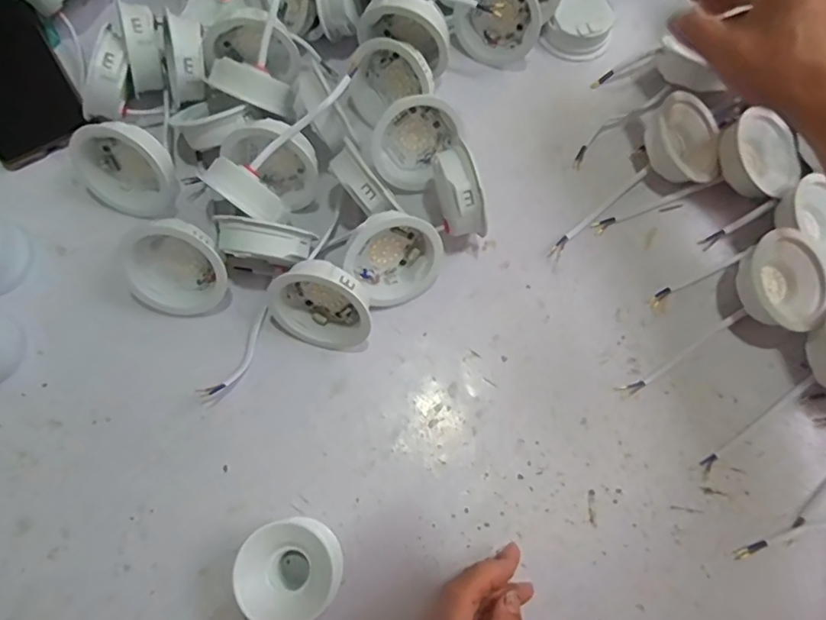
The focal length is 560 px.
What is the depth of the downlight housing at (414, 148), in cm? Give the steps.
Endpoints: (439, 98), (387, 182)
Physical size: about 7.6 cm
Size in pixels = sqrt((439 - 387)^2 + (182 - 98)^2) = 99 px
Depth = focal length * physical size / size in pixels = 560 * 7.6 / 99 = 43.0 cm
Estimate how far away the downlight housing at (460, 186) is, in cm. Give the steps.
Endpoints: (456, 136), (481, 237)
Physical size: about 7.5 cm
Size in pixels = sqrt((481 - 456)^2 + (237 - 136)^2) = 104 px
Depth = focal length * physical size / size in pixels = 560 * 7.5 / 104 = 40.4 cm
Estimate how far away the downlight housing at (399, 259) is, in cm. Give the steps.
Endpoints: (343, 259), (442, 259)
Physical size: about 7.1 cm
Size in pixels = 442 - 343 = 99 px
Depth = focal length * physical size / size in pixels = 560 * 7.1 / 99 = 40.2 cm
